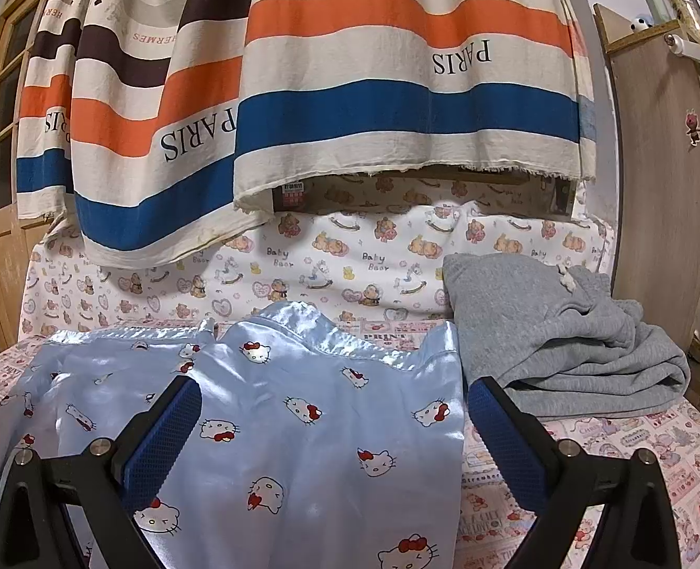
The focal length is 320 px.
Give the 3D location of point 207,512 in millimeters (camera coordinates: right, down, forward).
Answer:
(-84, 138, 144)

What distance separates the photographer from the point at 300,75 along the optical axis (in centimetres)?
31.4

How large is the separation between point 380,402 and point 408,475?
90mm

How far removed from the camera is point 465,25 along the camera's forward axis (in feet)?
1.052

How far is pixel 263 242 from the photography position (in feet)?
1.399

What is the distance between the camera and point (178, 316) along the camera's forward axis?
0.465 meters

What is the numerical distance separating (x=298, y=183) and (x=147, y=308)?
326 mm

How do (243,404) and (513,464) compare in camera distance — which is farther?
(243,404)

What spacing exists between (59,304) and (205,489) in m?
0.611

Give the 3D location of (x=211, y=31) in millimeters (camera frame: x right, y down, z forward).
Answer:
(-176, -333, 296)

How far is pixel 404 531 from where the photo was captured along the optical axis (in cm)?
13.4

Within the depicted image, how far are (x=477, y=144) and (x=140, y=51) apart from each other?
22.01 inches

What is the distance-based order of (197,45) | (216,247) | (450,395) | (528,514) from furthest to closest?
(216,247) > (197,45) > (450,395) > (528,514)

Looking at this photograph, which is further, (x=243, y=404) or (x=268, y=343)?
(x=268, y=343)

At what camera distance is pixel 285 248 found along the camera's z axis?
0.428m

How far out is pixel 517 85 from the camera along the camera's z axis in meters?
0.313

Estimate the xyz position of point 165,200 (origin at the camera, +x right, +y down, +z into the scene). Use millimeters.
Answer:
(-230, -107, 347)

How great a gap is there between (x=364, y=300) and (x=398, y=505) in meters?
0.314

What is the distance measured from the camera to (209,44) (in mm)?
302

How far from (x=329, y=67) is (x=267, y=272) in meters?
0.284

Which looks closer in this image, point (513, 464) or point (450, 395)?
point (513, 464)

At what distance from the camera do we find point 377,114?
0.327 meters

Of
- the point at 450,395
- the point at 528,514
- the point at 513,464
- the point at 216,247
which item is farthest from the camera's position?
the point at 216,247
